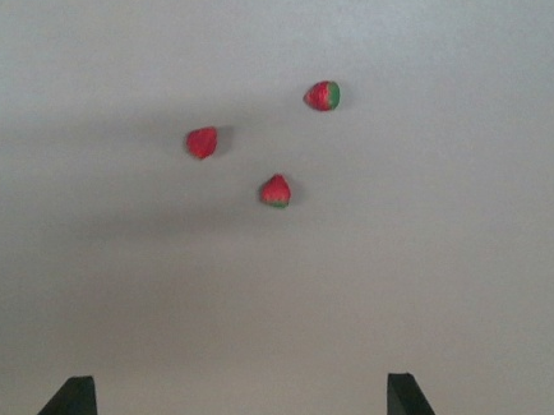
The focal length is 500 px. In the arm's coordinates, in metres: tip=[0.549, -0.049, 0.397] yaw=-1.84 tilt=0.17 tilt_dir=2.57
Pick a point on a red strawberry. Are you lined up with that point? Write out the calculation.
Red strawberry: at (202, 142)
Going straight down, the gripper lands at: (279, 156)
Error right in the image ≈ -0.084 m
Error up in the image ≈ 0.019 m
Image right, in the arm's axes = (cos(yaw), sin(yaw)) = (cos(-1.84), sin(-1.84)) = (-0.266, -0.964)
Image up, in the arm's axes = (-sin(yaw), cos(yaw)) = (0.964, -0.266)
Move = error right * image right + error up * image up = -0.084 * (-0.266, -0.964) + 0.019 * (0.964, -0.266) = (0.041, 0.076) m
New position = tip + move = (0.549, -0.049) + (0.041, 0.076) = (0.590, 0.027) m
Distance to move = sqrt(0.041^2 + 0.076^2) = 0.086 m
Lined up (within 0.02 m)? 0.086 >= 0.02, so no
